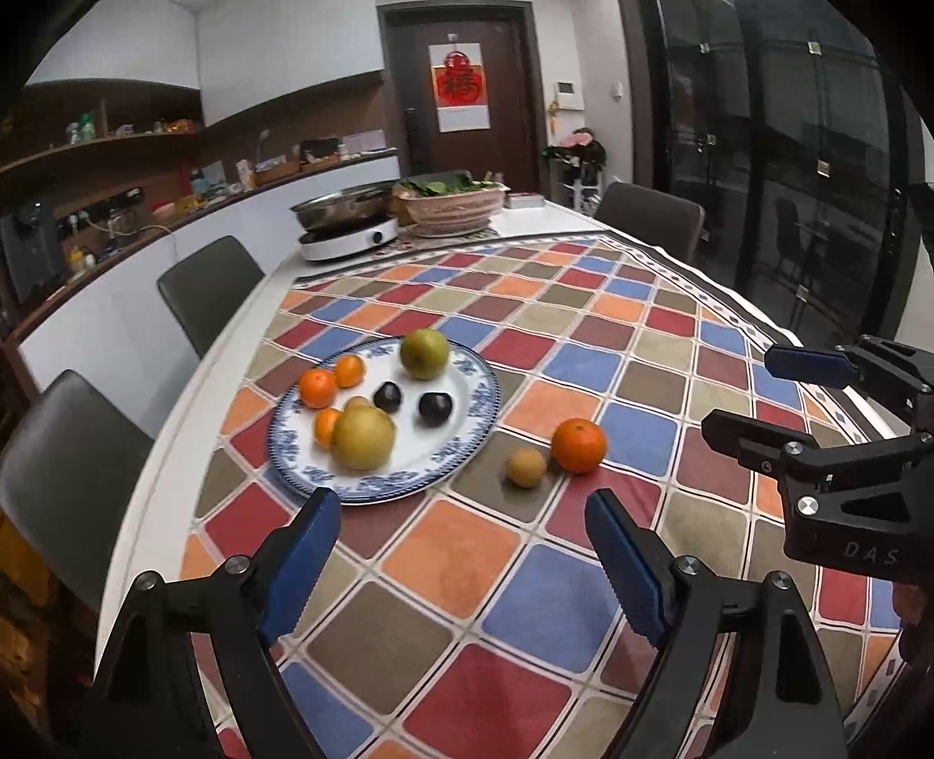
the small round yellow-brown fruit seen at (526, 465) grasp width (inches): 1.1
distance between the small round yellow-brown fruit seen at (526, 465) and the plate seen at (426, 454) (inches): 3.1
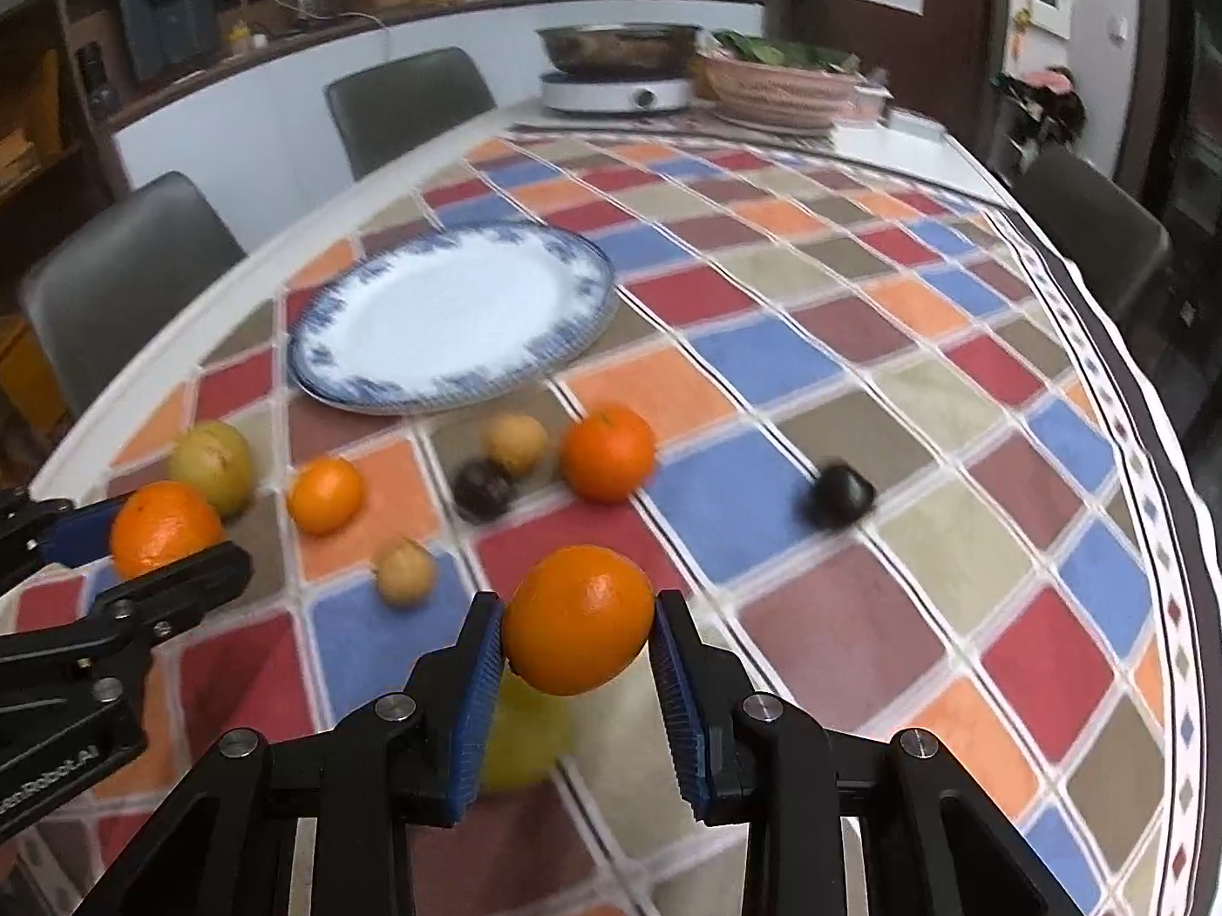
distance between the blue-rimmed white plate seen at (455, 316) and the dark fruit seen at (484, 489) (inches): 6.4
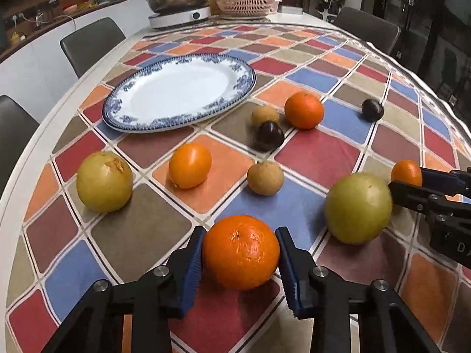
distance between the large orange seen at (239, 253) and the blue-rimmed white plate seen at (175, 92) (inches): 9.5
